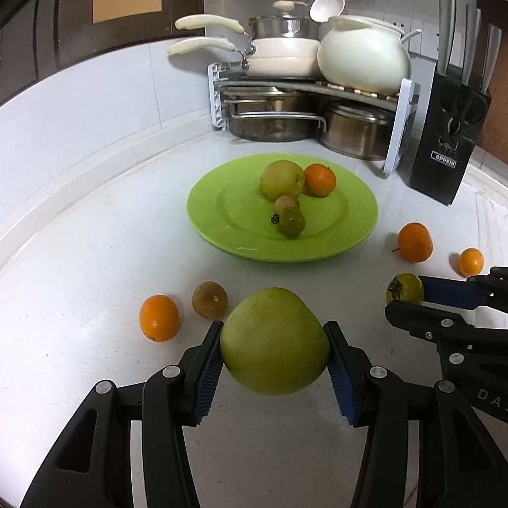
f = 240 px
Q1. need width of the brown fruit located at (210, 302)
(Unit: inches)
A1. 1.1 in or so.

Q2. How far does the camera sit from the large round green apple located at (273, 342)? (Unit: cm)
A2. Looks like 8.4 cm.

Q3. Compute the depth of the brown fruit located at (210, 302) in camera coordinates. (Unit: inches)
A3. Looks like 6.6 in.

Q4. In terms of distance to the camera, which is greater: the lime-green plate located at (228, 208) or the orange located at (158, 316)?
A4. Looks like the lime-green plate.

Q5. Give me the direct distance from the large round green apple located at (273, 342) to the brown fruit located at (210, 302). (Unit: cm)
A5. That's roughly 9.5 cm.

